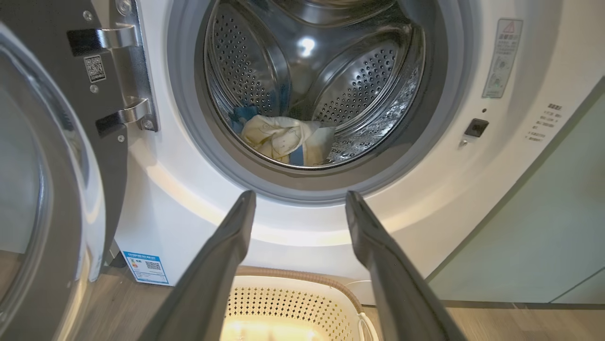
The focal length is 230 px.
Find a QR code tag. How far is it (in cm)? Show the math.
Position in the image: (93, 63)
Edge pixels: (91, 55), (98, 81)
Size in pixels = sqrt((98 - 91)^2 + (81 - 55)^2) = 27 px
Actual size ≈ 2.0 cm
Distance from the camera = focal length * actual size / size in pixels = 230 * 2.0 / 27 = 17.0 cm
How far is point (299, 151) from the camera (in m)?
0.486
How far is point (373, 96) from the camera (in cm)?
59.8
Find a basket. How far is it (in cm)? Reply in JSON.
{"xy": [290, 309], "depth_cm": 47.4}
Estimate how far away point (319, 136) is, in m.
0.516
